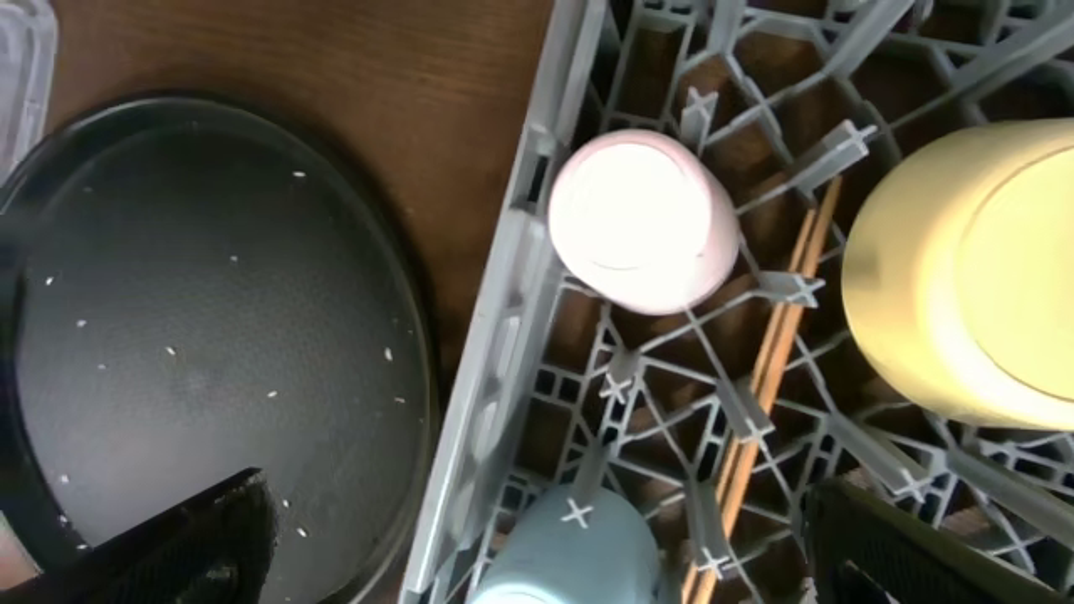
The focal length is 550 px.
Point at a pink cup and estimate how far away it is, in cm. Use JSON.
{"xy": [643, 223], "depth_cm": 18.6}
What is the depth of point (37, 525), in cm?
39.3
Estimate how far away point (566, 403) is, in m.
0.289
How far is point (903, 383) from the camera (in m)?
0.210
